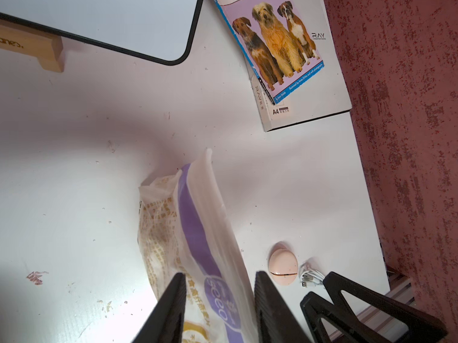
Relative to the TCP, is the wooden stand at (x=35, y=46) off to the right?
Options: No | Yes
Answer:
No
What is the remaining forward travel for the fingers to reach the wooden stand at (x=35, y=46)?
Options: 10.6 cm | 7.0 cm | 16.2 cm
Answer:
16.2 cm
